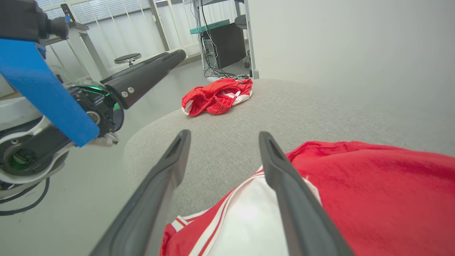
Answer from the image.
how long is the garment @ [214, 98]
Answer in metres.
I'd say 0.186 metres.

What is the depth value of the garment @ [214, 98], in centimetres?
It's 40.8 centimetres away.

